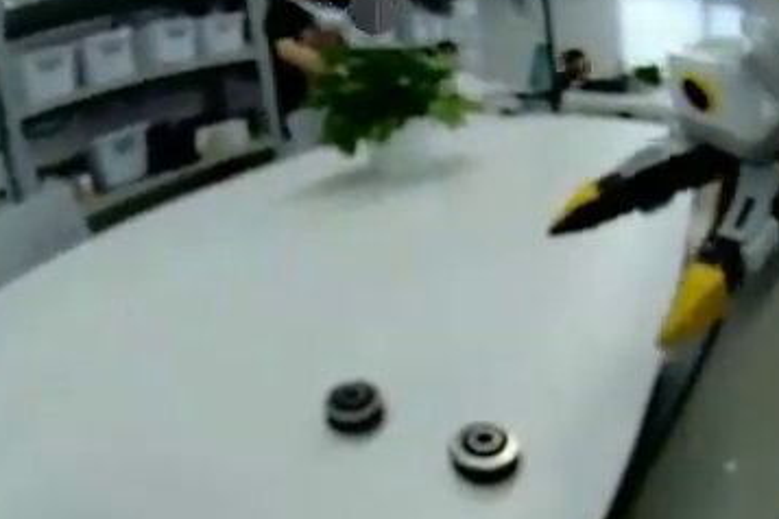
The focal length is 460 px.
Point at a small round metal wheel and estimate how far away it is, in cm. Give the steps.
Position in the image: (483, 452)
Edges: (450, 453), (518, 453)
Size in pixels = 518 - 450 = 68 px
Actual size ≈ 4.1 cm
Depth = focal length · actual size / size in pixels = 460 · 4.1 / 68 = 27.7 cm
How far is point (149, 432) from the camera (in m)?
0.35
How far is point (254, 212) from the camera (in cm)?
88.6
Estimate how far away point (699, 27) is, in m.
2.96
